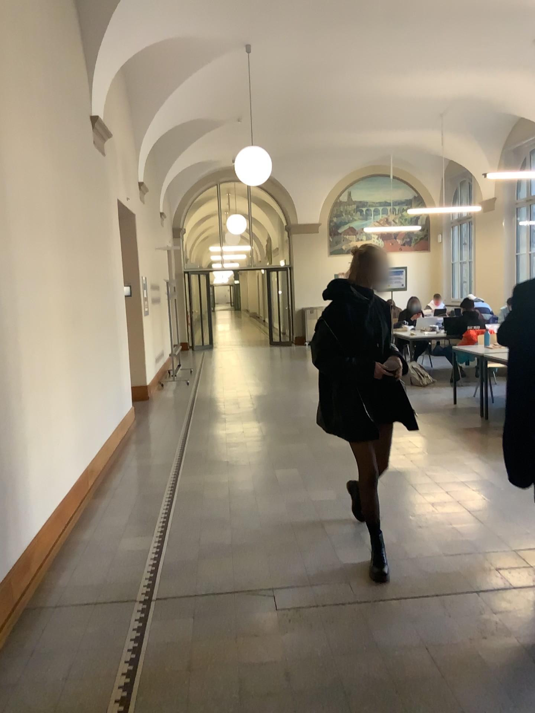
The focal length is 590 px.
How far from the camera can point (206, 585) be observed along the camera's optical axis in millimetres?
3100

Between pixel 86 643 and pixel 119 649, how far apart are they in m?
0.17

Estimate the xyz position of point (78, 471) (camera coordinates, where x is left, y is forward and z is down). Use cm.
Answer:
(139, 438, 90)

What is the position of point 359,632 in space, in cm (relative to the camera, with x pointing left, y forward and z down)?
(-41, 264, 126)

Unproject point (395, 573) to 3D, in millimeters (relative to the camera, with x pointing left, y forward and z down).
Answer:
(-685, 3141, 1192)

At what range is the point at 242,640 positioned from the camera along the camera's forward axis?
8.55 ft

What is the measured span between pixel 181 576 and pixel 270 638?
0.76 m

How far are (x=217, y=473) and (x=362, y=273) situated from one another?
2339 millimetres

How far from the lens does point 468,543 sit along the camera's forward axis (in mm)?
3463

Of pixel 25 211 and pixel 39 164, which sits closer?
pixel 25 211

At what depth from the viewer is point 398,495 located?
4242mm

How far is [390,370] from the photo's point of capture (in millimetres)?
3354

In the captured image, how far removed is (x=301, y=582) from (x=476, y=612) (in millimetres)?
863

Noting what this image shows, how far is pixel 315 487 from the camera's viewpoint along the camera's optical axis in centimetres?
453

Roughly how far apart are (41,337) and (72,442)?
0.99 meters

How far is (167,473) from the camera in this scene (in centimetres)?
495

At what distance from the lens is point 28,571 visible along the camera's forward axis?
2947 millimetres

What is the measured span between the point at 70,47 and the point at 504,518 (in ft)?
15.3

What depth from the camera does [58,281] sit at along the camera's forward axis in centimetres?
405
